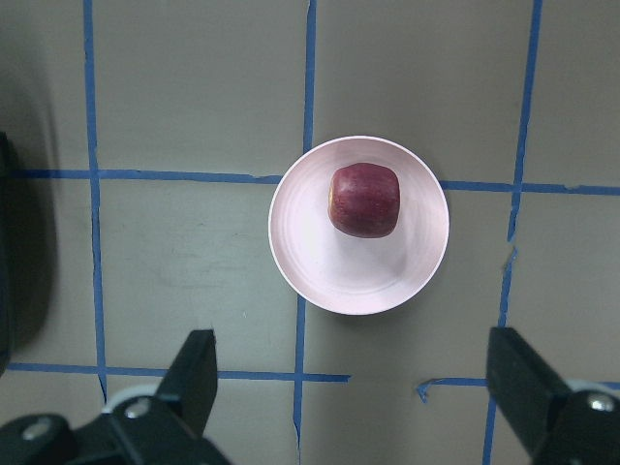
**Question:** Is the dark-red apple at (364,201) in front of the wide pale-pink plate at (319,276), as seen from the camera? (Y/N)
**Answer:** Y

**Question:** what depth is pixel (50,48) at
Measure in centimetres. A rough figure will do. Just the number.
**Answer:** 49

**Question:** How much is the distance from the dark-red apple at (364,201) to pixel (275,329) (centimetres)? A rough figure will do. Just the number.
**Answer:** 21

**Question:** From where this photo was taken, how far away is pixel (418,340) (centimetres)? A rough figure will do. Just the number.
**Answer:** 54

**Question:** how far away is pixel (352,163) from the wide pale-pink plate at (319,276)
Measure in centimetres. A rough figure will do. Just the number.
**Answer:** 13

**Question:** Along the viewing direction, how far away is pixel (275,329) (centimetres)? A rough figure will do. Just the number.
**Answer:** 54

